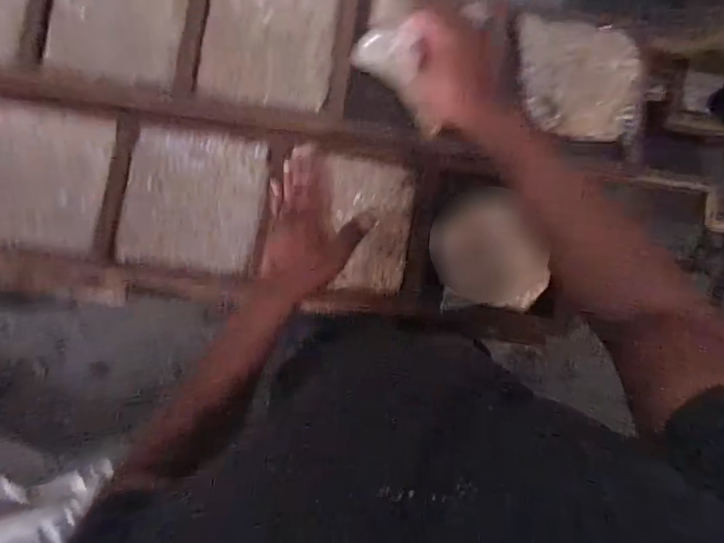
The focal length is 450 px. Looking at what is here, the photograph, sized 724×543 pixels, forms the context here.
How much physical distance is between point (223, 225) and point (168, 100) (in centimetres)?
18.5

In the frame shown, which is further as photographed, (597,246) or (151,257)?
(597,246)

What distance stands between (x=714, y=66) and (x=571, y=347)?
0.702 metres

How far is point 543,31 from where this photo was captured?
59.4 centimetres

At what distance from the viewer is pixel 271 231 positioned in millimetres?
560

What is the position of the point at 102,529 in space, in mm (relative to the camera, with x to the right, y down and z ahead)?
(-231, 229, 396)

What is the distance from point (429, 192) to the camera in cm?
60.1

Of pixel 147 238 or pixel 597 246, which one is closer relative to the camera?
pixel 147 238

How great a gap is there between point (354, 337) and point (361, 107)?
1.018ft

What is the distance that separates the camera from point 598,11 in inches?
33.38

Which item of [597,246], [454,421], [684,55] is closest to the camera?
[454,421]

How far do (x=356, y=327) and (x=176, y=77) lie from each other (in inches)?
16.29

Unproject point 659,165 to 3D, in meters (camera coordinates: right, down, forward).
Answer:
(0.685, -0.243, 1.023)

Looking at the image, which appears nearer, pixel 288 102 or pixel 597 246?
pixel 288 102

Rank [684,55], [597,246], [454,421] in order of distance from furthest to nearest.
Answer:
1. [684,55]
2. [597,246]
3. [454,421]

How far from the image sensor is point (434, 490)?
523mm

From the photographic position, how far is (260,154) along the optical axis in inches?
23.27

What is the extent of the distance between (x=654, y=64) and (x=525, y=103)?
49.3 centimetres

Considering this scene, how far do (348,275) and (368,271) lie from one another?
0.094 ft

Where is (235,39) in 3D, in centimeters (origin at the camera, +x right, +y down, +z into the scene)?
(-17.3, -31.6, 60.7)

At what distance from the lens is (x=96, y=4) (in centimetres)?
60.5

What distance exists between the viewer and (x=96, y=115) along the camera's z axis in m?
0.588

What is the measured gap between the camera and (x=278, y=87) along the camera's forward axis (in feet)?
1.980
